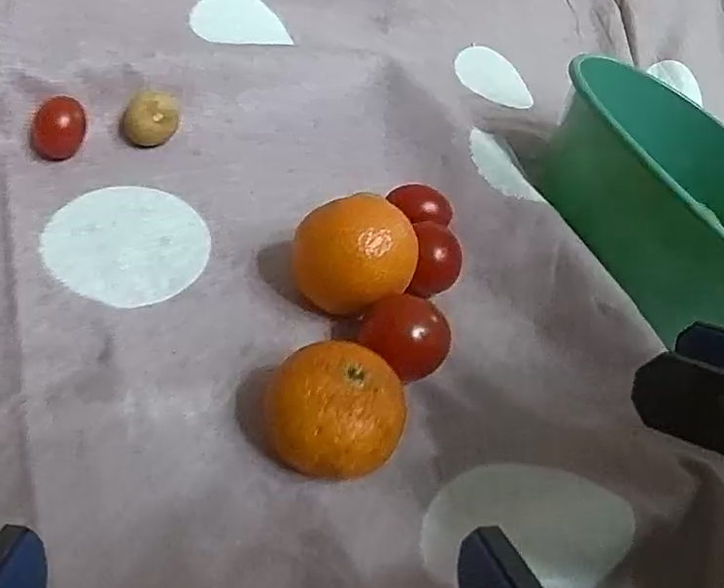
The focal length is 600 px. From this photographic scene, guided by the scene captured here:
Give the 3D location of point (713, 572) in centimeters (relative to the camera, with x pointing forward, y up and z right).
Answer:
(16.2, -8.7, 12.6)

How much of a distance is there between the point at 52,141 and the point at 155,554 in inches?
7.43

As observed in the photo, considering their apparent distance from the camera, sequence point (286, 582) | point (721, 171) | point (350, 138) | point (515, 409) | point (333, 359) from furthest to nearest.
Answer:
point (721, 171) → point (350, 138) → point (515, 409) → point (333, 359) → point (286, 582)

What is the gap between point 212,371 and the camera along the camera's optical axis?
19.1cm

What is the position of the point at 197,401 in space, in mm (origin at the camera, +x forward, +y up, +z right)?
(181, -34, -52)

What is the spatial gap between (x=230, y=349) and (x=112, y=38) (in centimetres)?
18.2

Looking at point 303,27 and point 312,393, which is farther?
point 303,27

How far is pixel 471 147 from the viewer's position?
11.29 inches

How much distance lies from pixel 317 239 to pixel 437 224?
0.063 meters

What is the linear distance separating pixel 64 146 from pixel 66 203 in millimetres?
33

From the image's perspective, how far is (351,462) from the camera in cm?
15.8

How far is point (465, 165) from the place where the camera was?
0.283 meters

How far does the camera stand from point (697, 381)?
124 millimetres

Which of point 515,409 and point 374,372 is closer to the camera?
point 374,372

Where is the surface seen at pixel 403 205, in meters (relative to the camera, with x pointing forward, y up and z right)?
(0.255, 0.038, 0.018)

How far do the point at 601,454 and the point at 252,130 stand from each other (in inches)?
8.64

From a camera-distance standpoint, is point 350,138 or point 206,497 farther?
point 350,138

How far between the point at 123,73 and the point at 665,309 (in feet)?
0.904

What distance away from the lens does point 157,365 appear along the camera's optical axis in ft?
0.609

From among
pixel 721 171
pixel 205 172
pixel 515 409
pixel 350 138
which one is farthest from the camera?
pixel 721 171

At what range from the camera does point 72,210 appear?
22.5 cm

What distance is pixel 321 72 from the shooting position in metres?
0.315

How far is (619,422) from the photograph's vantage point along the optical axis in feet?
0.679
